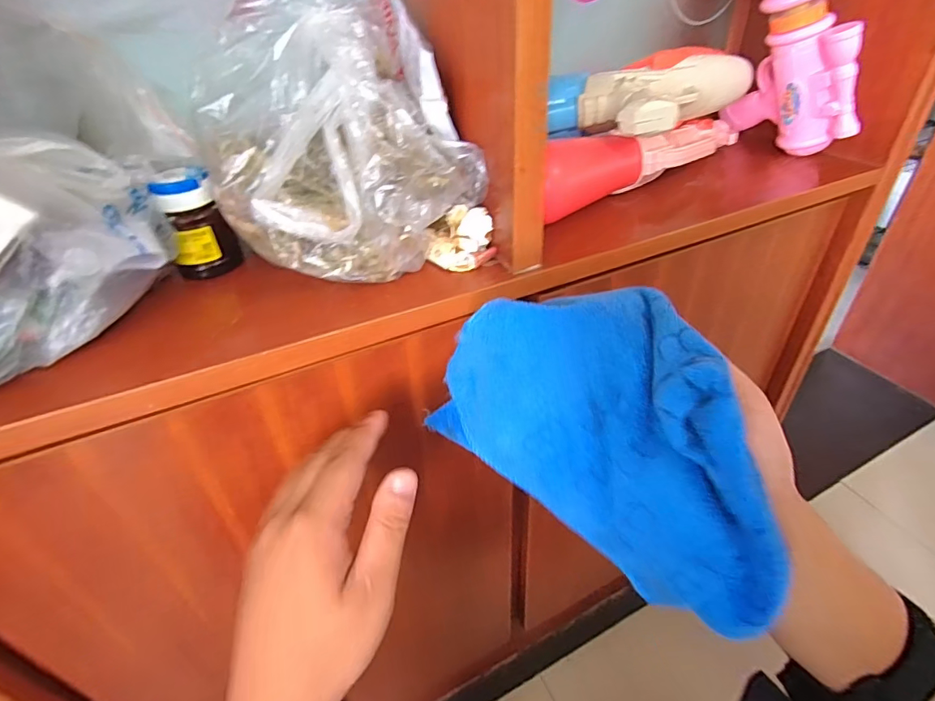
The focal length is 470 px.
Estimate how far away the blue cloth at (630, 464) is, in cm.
26.7
